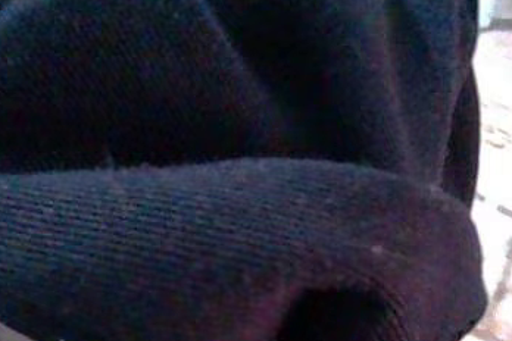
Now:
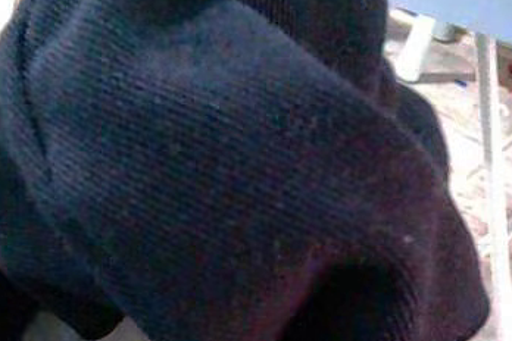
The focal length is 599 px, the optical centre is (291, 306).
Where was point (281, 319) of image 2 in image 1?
on the gripper
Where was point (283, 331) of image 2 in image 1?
on the gripper
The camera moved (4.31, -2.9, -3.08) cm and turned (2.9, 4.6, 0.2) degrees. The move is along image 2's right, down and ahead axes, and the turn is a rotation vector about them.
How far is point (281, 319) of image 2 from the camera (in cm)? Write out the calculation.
In image 1: it moves with the camera, so can't triangulate
Depth ≈ 6.0 cm
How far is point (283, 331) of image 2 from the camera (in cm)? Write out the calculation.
In image 1: it moves with the camera, so can't triangulate
Depth ≈ 6.4 cm
